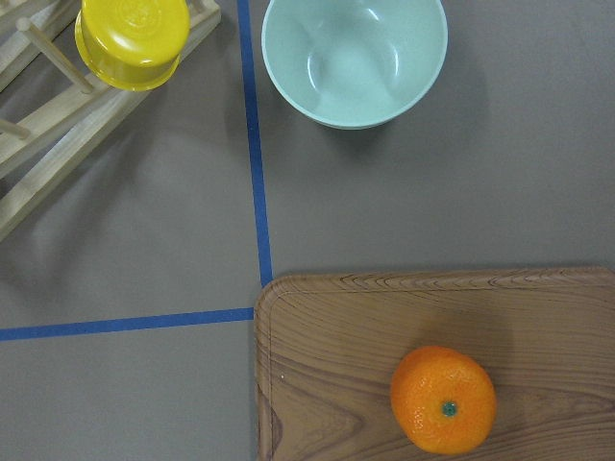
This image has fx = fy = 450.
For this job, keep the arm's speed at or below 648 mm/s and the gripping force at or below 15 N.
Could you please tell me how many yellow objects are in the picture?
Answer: There is one yellow object.
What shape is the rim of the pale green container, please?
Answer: The rim is round.
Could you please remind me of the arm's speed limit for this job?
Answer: The arm's speed limit is 648 mm/s.
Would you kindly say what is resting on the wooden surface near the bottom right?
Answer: An orange citrus fruit
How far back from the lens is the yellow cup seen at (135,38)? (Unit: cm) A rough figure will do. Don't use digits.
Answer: twenty-eight centimetres
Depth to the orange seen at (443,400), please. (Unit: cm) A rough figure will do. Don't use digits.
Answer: twenty-nine centimetres
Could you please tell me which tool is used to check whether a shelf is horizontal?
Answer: A spirit level
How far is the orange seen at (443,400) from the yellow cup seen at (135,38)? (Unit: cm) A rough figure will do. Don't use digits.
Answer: thirty-one centimetres
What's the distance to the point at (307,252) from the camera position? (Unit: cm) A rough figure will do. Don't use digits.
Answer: thirty-seven centimetres
